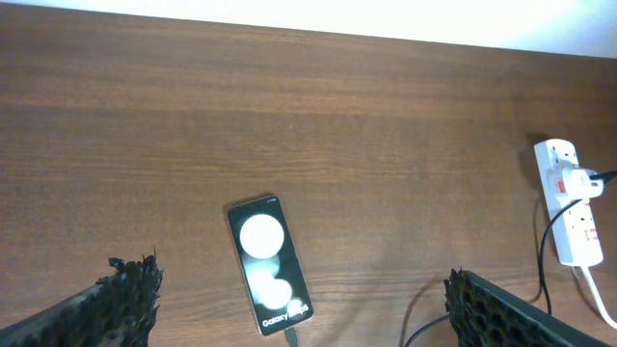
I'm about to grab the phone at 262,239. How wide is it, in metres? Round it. 0.07 metres
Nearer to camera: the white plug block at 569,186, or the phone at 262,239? The phone
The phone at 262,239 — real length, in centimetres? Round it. 17 centimetres
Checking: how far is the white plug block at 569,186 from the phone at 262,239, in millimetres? 466 millimetres
